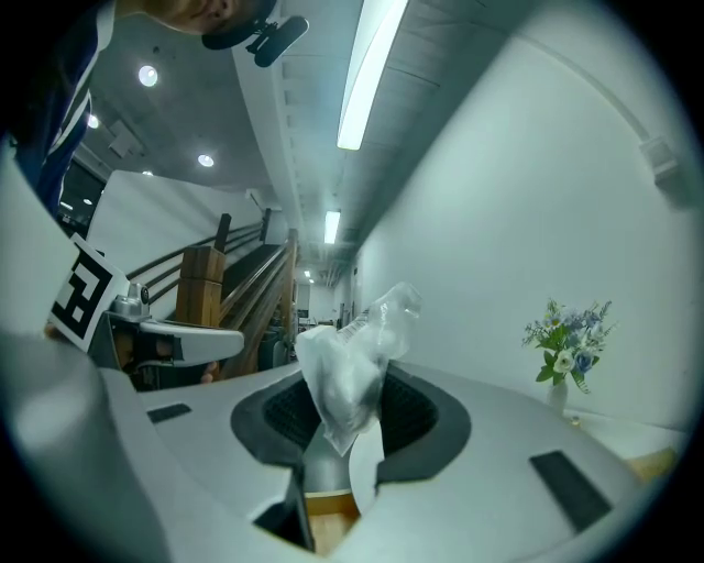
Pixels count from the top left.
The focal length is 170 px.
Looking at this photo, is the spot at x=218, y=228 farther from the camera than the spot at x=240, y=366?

yes

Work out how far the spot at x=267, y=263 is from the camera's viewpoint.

1.56 m

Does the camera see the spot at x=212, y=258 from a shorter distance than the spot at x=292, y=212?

yes

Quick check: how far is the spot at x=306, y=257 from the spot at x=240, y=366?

3.36 m

